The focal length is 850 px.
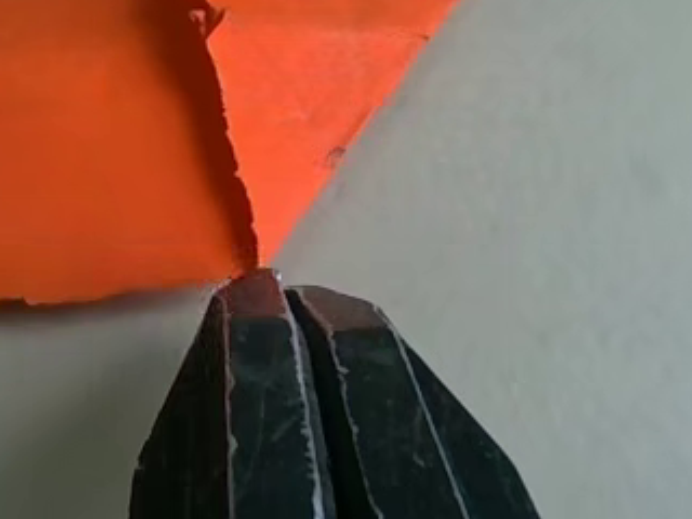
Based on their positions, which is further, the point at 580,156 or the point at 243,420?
the point at 580,156

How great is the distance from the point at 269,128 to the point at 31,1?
0.044m

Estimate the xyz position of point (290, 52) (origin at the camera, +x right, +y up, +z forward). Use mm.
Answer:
(-9, 33, 131)

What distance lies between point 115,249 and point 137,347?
1.4 cm

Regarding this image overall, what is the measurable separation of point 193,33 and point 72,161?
0.099 ft

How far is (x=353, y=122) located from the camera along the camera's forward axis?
0.430 ft

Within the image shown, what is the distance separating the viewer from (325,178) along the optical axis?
12.3 centimetres

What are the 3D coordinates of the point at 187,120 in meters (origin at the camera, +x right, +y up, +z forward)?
(-0.023, 0.020, 0.120)

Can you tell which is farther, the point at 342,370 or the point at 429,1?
the point at 429,1

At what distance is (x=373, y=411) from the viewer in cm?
7.0

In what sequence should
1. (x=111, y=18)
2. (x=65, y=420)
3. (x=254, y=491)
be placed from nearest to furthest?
(x=254, y=491) → (x=65, y=420) → (x=111, y=18)

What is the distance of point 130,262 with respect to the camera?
0.108 m

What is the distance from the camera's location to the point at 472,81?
141 mm

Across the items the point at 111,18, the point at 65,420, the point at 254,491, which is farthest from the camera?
the point at 111,18

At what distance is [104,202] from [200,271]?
17 mm

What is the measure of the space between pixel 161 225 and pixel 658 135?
0.279ft

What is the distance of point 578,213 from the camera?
13.5 cm

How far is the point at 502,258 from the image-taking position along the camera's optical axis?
12.8 centimetres

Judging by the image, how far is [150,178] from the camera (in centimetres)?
11.4

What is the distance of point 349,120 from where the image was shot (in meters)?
0.132

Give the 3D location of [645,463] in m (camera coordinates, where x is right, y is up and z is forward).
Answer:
(0.038, -0.026, 0.117)

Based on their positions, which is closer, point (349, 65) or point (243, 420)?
point (243, 420)
